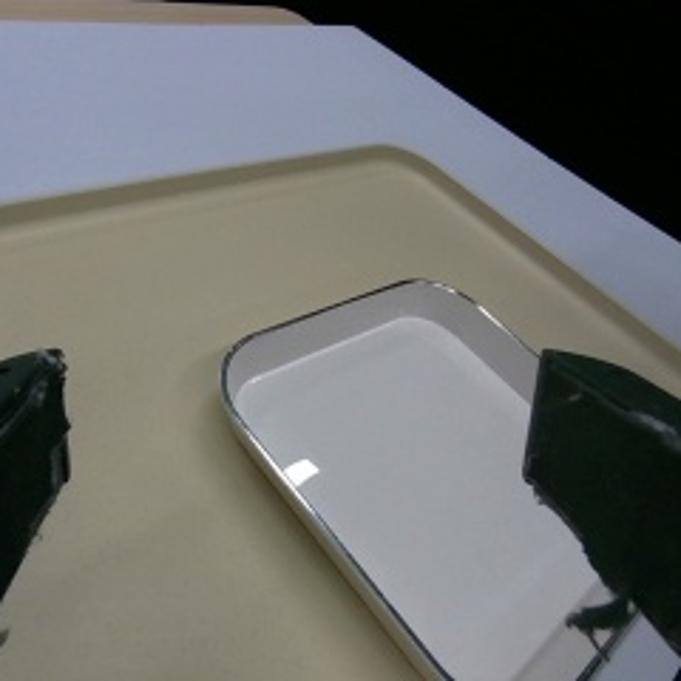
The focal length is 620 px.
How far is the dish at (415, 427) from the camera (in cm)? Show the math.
Real size ≈ 14.7 cm
Opposite edges: (322, 310), (560, 621)
Size in pixels = √((560 − 322)² + (621 − 310)²) = 392 px
Distance from the camera = focal length × real size ÷ size in pixels = 620 × 14.7 ÷ 392 = 23.2 cm
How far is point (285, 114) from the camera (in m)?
0.427
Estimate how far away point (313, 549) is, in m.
0.205
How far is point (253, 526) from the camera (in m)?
0.204
